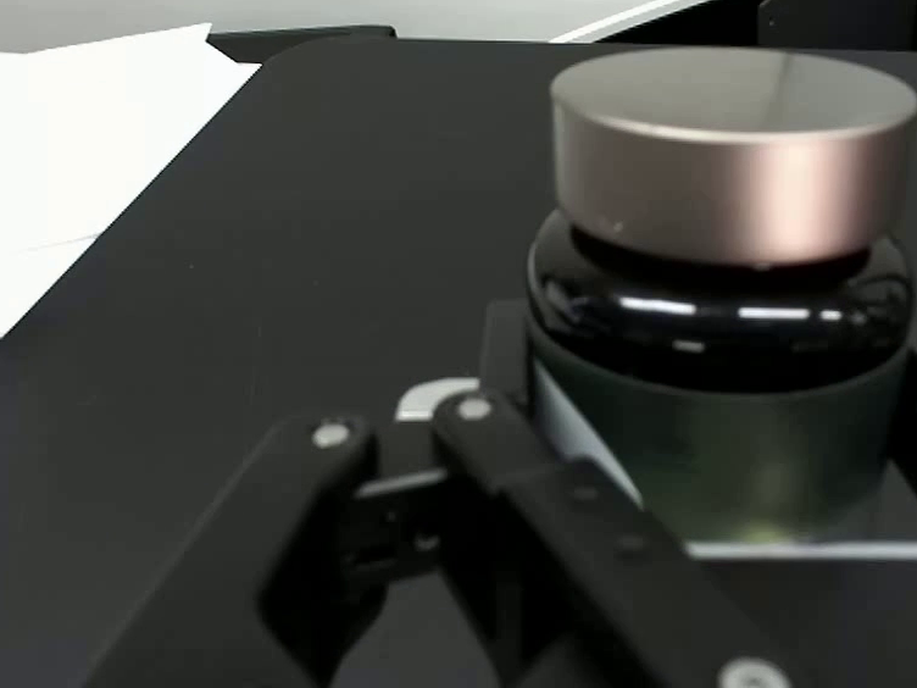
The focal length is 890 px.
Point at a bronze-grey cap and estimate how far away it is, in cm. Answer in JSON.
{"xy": [733, 149], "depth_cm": 11.8}
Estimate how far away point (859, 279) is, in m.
0.130
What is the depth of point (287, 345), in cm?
45.1
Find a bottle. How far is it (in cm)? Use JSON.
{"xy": [716, 275], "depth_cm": 12.9}
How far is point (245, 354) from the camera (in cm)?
45.0
